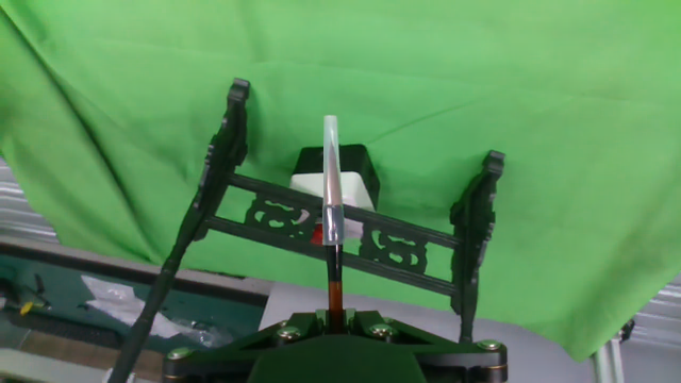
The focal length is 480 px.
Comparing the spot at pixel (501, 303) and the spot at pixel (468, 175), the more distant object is the spot at pixel (501, 303).
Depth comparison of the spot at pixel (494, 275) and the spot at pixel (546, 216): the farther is the spot at pixel (494, 275).
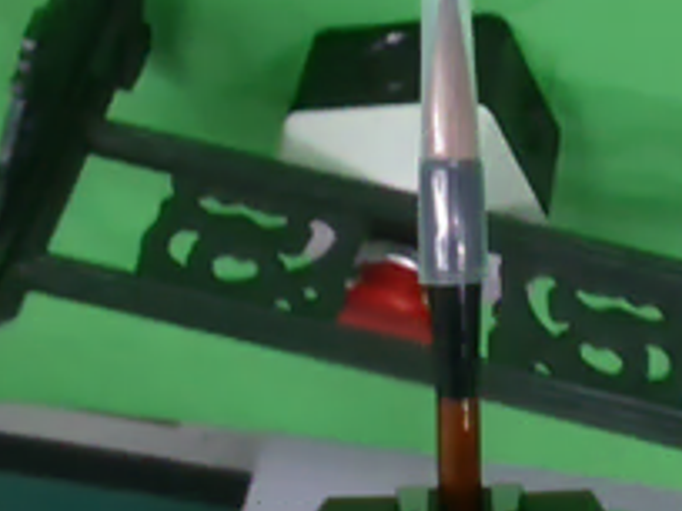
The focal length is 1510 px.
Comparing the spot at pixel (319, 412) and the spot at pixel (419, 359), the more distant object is the spot at pixel (319, 412).
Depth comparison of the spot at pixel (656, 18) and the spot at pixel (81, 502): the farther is the spot at pixel (81, 502).
